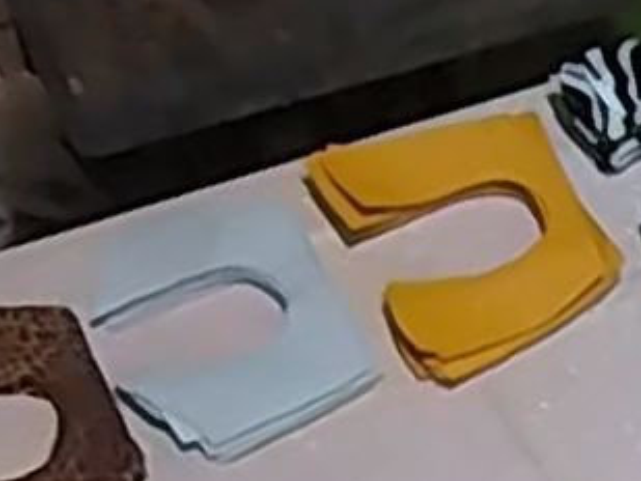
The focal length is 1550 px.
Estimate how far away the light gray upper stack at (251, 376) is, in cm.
78.8
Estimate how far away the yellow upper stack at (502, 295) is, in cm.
82.5
